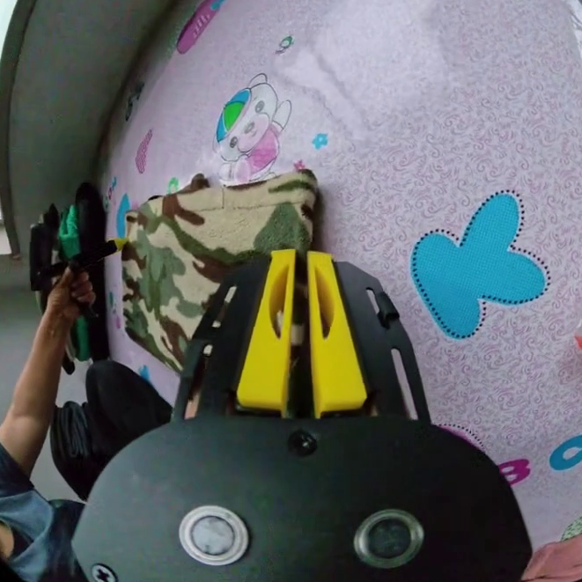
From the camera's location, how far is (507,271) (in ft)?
0.38

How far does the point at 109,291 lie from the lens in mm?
652

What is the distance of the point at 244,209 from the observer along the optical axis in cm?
20.3

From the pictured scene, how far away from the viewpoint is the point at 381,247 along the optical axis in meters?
0.16

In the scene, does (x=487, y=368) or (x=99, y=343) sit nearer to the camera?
(x=487, y=368)

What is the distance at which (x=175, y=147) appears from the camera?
0.31 meters

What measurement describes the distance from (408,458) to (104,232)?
2.843ft

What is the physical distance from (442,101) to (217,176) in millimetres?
238

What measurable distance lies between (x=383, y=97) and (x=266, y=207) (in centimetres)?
12.6

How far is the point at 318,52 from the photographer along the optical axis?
151 millimetres

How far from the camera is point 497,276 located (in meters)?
0.12

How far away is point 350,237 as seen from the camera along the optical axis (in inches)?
6.86

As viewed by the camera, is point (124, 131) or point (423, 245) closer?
point (423, 245)

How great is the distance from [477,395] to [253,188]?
23.9cm

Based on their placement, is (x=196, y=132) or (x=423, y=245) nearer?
(x=423, y=245)

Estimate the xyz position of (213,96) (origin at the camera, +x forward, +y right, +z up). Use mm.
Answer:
(241, -104, 242)

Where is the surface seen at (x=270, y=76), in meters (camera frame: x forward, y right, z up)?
(0.186, -0.024, 0.213)

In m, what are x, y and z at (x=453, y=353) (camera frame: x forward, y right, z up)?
(0.145, 0.109, -0.047)

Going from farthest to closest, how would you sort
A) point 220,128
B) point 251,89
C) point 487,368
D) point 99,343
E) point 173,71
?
1. point 99,343
2. point 173,71
3. point 220,128
4. point 251,89
5. point 487,368

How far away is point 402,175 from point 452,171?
3.4cm

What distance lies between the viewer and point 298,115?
17.8cm

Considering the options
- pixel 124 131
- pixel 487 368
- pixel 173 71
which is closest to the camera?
pixel 487 368

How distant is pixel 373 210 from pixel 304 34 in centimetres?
19.6
